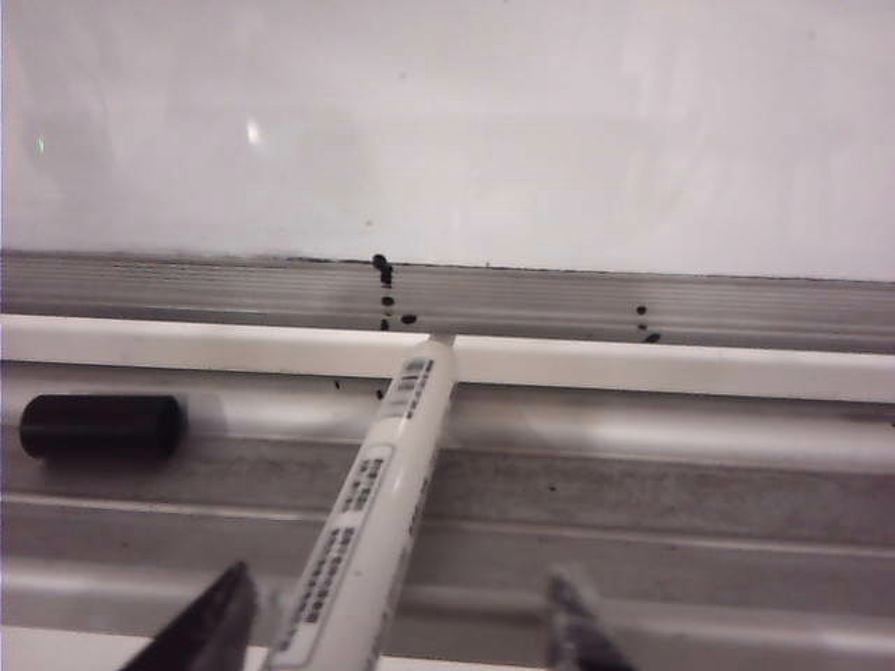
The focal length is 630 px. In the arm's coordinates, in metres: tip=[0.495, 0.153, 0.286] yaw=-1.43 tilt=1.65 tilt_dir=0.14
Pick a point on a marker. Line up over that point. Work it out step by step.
Marker: pixel (374, 517)
Where the gripper would land: (396, 580)
Gap right in the picture ≈ -0.005 m
Gap up in the picture ≈ 0.009 m
Picture right, in the arm's axes = (cos(yaw), sin(yaw)) = (cos(-1.43), sin(-1.43)) = (0.140, -0.990)
Picture up, in the arm's axes = (-sin(yaw), cos(yaw)) = (0.990, 0.140)
Move = gap right × picture right + gap up × picture up = -0.005 × (0.140, -0.990) + 0.009 × (0.990, 0.140) = (0.008, 0.006) m
New position = tip + move = (0.495, 0.153) + (0.008, 0.006) = (0.503, 0.159) m
Distance to move = √(0.008² + 0.006²) = 0.010 m
Lined up to begin with (within 0.02 m)? 0.010 < 0.02, so yes
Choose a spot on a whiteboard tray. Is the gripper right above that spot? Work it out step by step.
Whiteboard tray: pixel (671, 475)
Where the gripper would land: (396, 580)
Gap right in the picture ≈ 0.055 m
Gap up in the picture ≈ 0.048 m
Picture right, in the arm's axes = (cos(yaw), sin(yaw)) = (cos(-1.43), sin(-1.43)) = (0.140, -0.990)
Picture up, in the arm's axes = (-sin(yaw), cos(yaw)) = (0.990, 0.140)
Move = gap right × picture right + gap up × picture up = 0.055 × (0.140, -0.990) + 0.048 × (0.990, 0.140) = (0.055, -0.048) m
New position = tip + move = (0.495, 0.153) + (0.055, -0.048) = (0.550, 0.105) m
Distance to move = √(0.055² + (-0.048)²) = 0.073 m
Lined up (within 0.02 m)? 0.073 ≥ 0.02, so no
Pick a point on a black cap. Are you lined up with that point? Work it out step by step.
Black cap: pixel (102, 425)
Where the gripper would land: (396, 580)
Gap right in the picture ≈ -0.075 m
Gap up in the picture ≈ 0.051 m
Picture right, in the arm's axes = (cos(yaw), sin(yaw)) = (cos(-1.43), sin(-1.43)) = (0.140, -0.990)
Picture up, in the arm's axes = (-sin(yaw), cos(yaw)) = (0.990, 0.140)
Move = gap right × picture right + gap up × picture up = -0.075 × (0.140, -0.990) + 0.051 × (0.990, 0.140) = (0.040, 0.081) m
New position = tip + move = (0.495, 0.153) + (0.040, 0.081) = (0.535, 0.234) m
Distance to move = √(0.040² + 0.081²) = 0.090 m
Lined up (within 0.02 m)? 0.090 ≥ 0.02, so no
